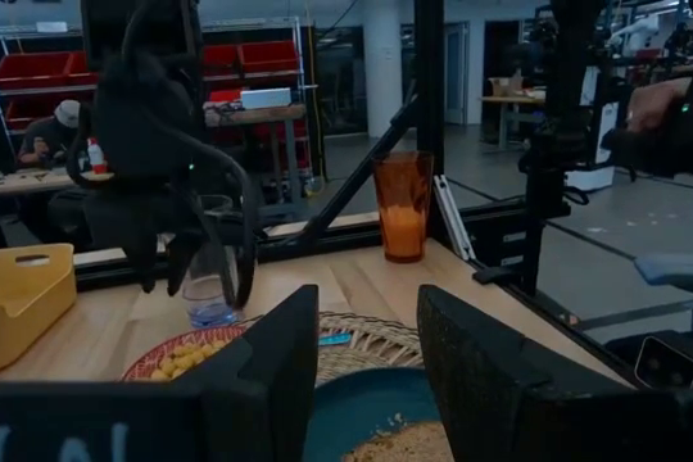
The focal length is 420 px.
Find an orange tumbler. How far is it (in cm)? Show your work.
Pixel: (402, 167)
Edge pixels: (403, 152), (403, 262)
Apparent size = 262 − 152 = 110 px
Actual size ≈ 16.9 cm
Depth = focal length × actual size ÷ apparent size = 420 × 16.9 ÷ 110 = 64.5 cm
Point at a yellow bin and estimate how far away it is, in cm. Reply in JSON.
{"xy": [25, 286], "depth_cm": 57.6}
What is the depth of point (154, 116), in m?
0.270
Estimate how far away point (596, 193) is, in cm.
382.4
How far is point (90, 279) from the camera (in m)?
0.619
